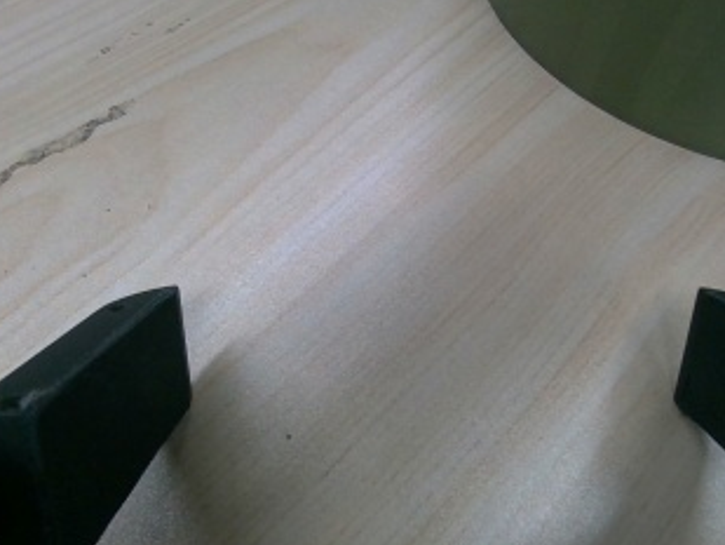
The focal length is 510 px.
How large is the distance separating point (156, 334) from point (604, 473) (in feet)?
0.259

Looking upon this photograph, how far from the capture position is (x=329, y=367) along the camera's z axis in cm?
9.9

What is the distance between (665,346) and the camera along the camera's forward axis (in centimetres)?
9.8

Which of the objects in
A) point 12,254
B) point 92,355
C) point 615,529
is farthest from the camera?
point 12,254

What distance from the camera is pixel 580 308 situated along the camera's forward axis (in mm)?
102

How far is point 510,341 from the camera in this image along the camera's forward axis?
100 millimetres

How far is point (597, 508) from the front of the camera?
86mm

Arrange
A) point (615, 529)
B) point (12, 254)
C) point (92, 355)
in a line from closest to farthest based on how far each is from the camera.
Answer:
point (92, 355)
point (615, 529)
point (12, 254)

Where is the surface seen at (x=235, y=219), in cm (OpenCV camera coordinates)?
(-2.8, -1.2, 11.4)

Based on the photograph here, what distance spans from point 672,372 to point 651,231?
32 mm

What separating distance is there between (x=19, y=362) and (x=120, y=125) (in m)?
0.061

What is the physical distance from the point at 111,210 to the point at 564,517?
0.365 feet

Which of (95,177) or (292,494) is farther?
(95,177)

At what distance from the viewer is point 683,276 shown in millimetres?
105

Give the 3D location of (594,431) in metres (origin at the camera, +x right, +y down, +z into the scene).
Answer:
(0.043, 0.029, 0.092)

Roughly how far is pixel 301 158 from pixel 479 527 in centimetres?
8.6

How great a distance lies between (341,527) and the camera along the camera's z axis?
8.7 cm

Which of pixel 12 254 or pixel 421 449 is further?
pixel 12 254

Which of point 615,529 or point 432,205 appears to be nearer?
point 615,529

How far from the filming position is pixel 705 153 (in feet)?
0.389

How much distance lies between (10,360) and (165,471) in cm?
3.9

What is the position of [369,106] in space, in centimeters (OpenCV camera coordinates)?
(0.2, -4.2, 12.8)

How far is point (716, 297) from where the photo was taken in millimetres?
75
